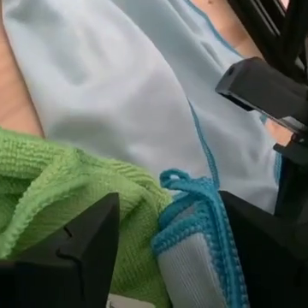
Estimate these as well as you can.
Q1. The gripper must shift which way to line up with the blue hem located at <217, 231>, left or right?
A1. right

